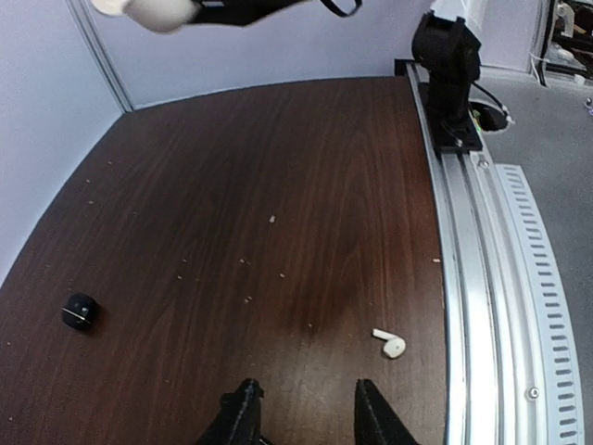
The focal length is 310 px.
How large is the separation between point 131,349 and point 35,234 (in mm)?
399

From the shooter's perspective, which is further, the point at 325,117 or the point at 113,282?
the point at 325,117

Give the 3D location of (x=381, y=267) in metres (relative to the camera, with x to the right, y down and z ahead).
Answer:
(0.074, 0.034, 0.293)

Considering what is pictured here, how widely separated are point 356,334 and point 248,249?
0.485ft

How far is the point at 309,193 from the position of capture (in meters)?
0.37

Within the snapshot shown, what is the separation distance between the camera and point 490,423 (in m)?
0.18

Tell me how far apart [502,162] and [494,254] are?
15.1 centimetres

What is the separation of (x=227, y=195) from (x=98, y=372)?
0.27m

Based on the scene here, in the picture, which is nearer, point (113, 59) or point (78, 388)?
point (78, 388)

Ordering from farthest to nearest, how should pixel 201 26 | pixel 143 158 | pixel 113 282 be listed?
pixel 201 26 → pixel 143 158 → pixel 113 282

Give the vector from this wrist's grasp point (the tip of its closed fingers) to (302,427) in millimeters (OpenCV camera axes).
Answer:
(-3, 102, 121)

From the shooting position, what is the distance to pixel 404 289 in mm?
274

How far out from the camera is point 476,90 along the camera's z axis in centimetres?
46.0

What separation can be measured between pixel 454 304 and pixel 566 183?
252 millimetres

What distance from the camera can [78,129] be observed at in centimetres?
59.0

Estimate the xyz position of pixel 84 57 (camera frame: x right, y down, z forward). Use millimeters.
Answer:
(-553, -440, 565)

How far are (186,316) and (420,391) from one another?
9.07 inches

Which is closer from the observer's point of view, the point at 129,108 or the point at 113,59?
the point at 113,59

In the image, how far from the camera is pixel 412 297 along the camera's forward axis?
0.27m

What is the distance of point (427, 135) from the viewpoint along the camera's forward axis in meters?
0.40

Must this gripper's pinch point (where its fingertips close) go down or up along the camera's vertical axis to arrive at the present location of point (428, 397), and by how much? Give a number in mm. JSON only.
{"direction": "down", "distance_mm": 78}

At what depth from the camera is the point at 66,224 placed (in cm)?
44.1

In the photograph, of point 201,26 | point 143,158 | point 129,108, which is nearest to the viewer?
point 143,158

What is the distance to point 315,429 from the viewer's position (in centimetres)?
21.1

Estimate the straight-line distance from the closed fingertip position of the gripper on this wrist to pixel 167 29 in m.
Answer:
0.16

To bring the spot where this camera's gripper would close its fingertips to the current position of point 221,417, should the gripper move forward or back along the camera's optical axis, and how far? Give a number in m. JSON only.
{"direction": "back", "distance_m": 0.025}

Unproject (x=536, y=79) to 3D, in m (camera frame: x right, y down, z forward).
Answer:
(0.480, -0.315, 0.468)
